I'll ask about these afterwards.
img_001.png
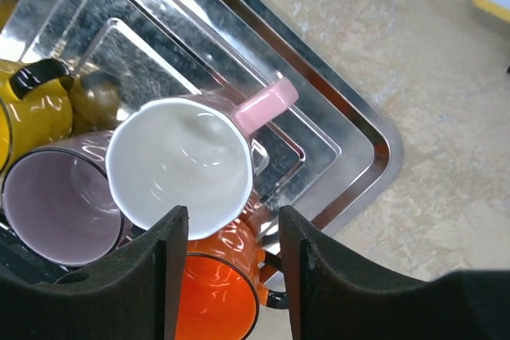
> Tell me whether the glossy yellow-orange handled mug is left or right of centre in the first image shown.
left
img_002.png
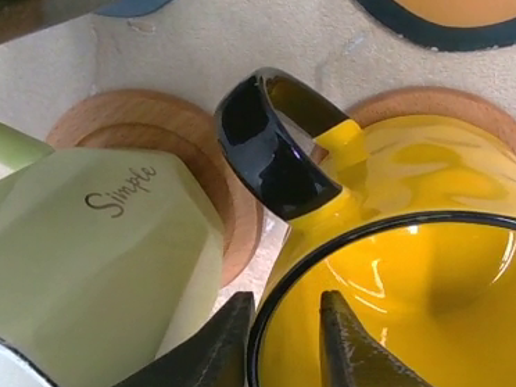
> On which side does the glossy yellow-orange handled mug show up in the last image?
right
